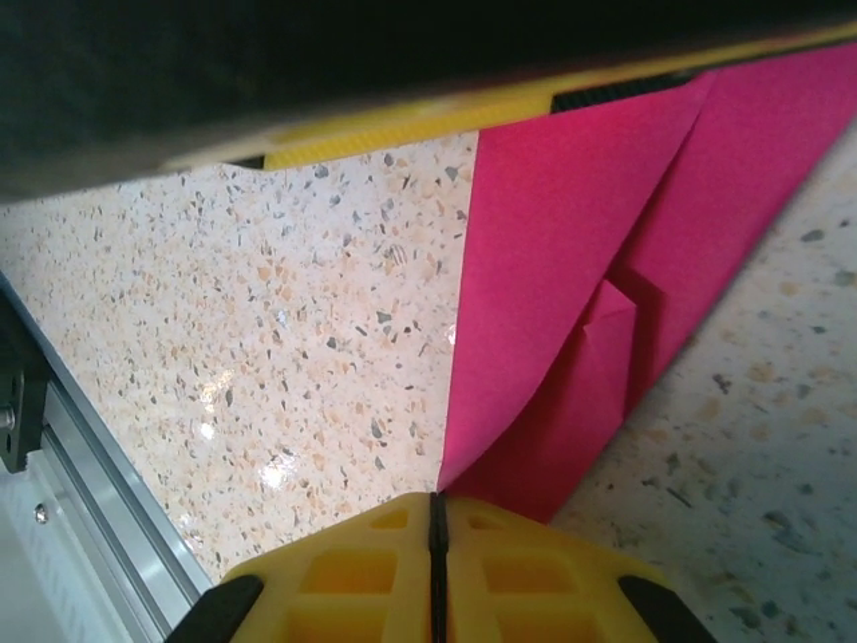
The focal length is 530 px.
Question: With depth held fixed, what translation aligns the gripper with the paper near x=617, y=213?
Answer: Right: 2.7 cm / up: 5.3 cm

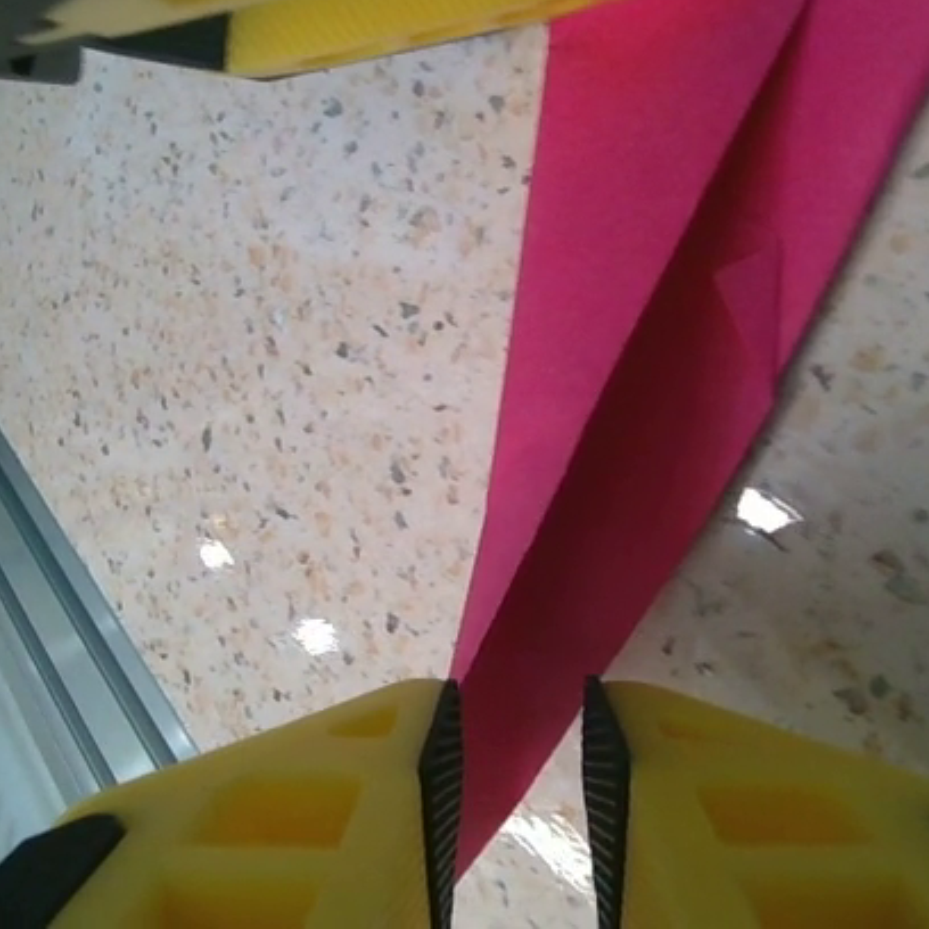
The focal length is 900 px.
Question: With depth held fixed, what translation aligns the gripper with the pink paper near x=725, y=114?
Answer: Right: 2.2 cm / up: 5.6 cm

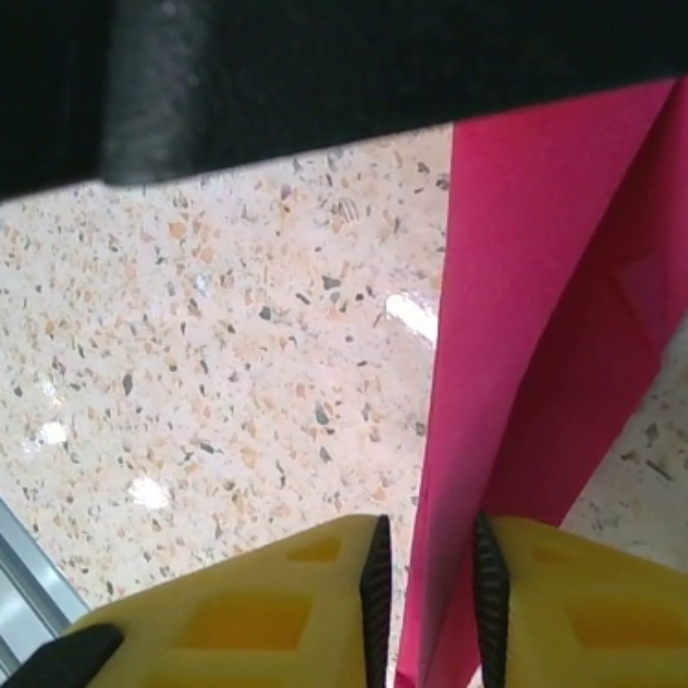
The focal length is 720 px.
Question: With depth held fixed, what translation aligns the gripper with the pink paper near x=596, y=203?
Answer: Right: 2.3 cm / up: 3.8 cm

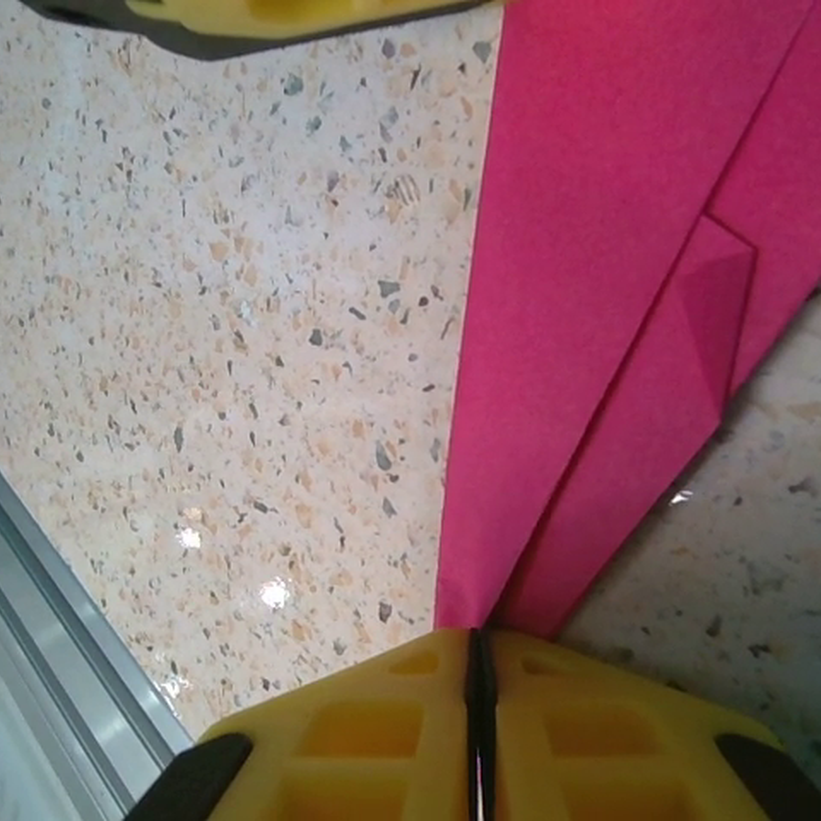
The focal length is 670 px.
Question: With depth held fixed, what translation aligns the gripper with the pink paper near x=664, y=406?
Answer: Right: 2.0 cm / up: 4.1 cm

